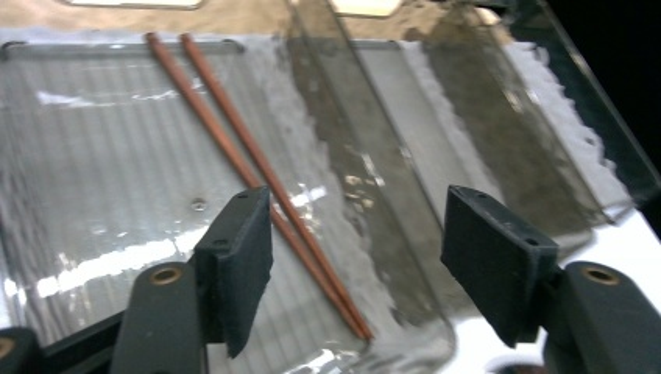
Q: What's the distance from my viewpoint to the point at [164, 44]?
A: Somewhere near 243 millimetres.
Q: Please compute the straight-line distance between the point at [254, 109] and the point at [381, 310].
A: ~169 millimetres
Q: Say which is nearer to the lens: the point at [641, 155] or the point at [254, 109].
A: The point at [254, 109] sits closer.
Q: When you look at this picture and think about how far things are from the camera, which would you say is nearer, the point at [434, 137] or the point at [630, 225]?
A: The point at [434, 137] is closer.
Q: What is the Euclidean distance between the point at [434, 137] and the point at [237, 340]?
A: Approximately 306 millimetres.
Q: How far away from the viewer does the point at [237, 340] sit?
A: 72 millimetres or so.
